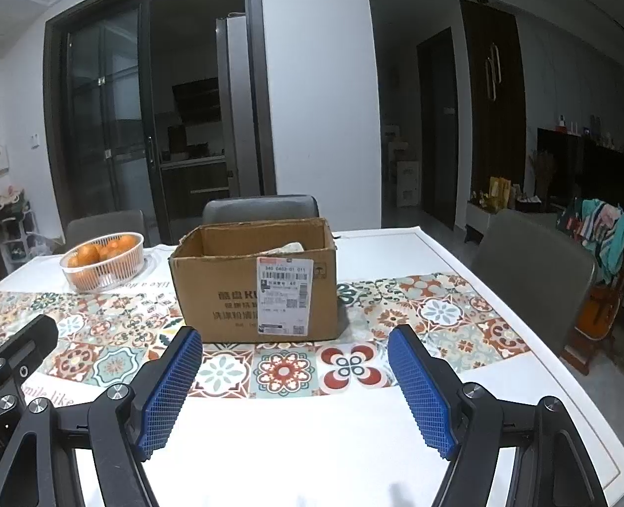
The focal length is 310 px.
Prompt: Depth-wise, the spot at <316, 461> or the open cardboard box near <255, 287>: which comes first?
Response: spot at <316, 461>

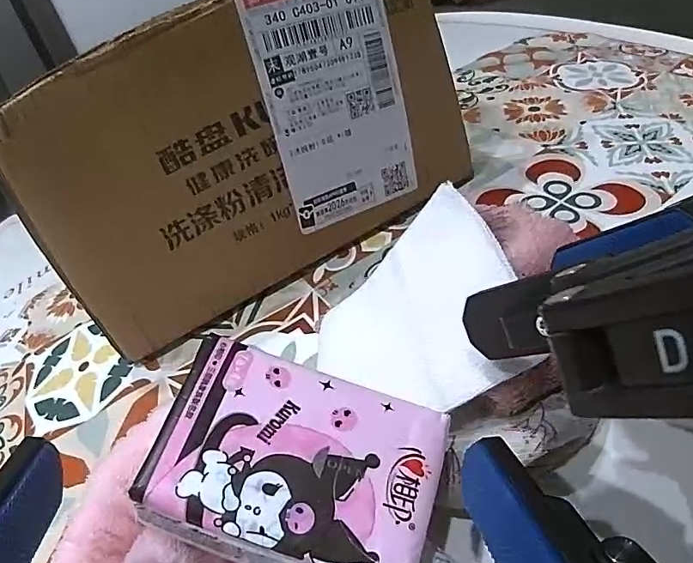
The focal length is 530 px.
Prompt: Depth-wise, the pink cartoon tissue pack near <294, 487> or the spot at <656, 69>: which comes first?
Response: pink cartoon tissue pack near <294, 487>

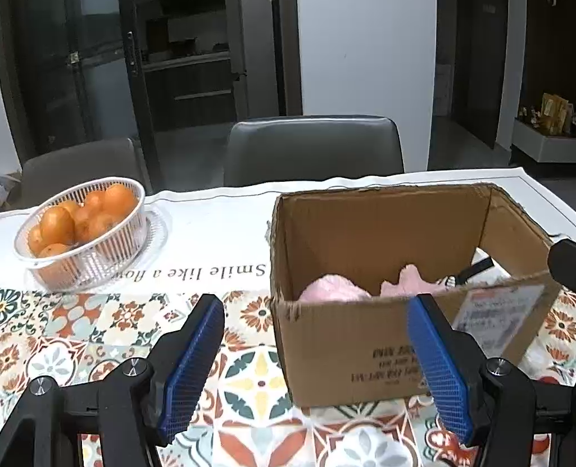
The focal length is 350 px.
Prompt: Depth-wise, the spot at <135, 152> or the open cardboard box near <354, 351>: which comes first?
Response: open cardboard box near <354, 351>

